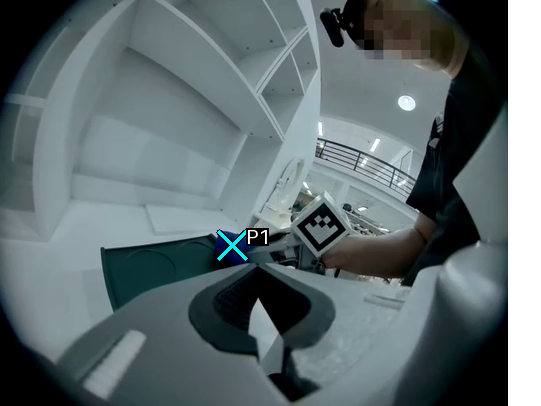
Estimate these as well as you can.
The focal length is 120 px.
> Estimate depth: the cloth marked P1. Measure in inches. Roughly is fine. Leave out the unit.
9
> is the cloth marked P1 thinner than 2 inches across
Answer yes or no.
no
